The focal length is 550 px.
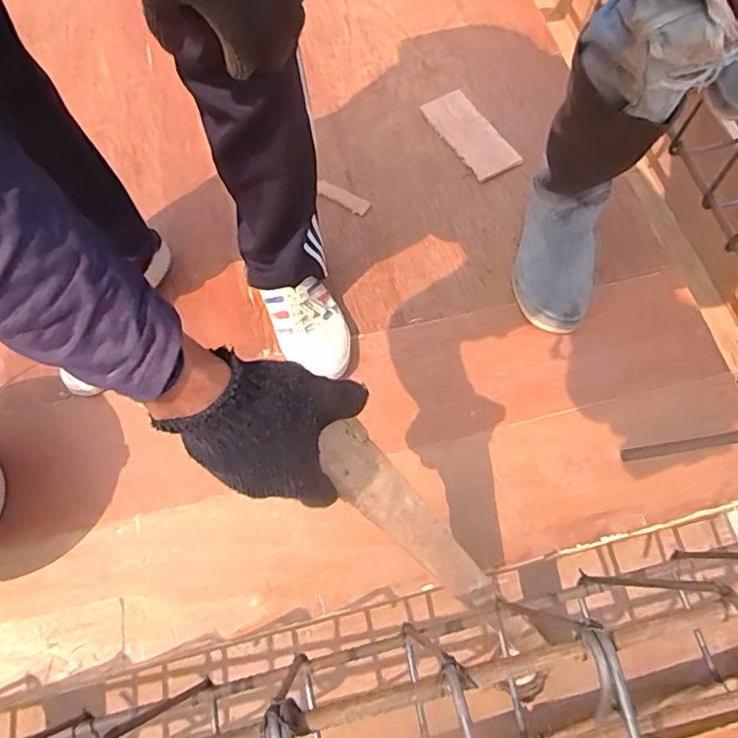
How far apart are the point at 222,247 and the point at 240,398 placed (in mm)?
604

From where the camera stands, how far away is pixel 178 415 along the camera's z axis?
31.8 cm

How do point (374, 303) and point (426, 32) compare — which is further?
point (426, 32)

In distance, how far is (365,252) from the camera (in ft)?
2.829

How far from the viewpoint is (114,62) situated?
101.7 centimetres

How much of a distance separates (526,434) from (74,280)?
0.591m

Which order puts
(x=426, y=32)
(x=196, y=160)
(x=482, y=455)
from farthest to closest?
(x=426, y=32), (x=196, y=160), (x=482, y=455)

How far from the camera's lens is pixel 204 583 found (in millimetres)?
640

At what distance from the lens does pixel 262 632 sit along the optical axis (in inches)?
24.84

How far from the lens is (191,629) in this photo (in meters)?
0.619

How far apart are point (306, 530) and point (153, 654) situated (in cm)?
21.2

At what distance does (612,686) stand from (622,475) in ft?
1.322

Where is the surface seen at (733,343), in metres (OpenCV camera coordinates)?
(0.680, -0.047, 1.029)

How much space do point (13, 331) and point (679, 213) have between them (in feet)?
3.957

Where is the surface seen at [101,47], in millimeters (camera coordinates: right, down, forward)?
(-498, -597, 1027)

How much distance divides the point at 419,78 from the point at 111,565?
924 millimetres

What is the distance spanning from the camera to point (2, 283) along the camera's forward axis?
0.248 m

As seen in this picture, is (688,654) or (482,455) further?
(688,654)

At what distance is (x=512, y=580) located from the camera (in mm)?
846

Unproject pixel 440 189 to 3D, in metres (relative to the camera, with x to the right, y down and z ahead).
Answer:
(0.118, -0.296, 0.913)

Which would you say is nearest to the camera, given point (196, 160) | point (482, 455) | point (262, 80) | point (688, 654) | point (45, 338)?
point (45, 338)

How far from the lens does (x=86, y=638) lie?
2.042ft

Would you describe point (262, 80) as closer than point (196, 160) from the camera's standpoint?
Yes
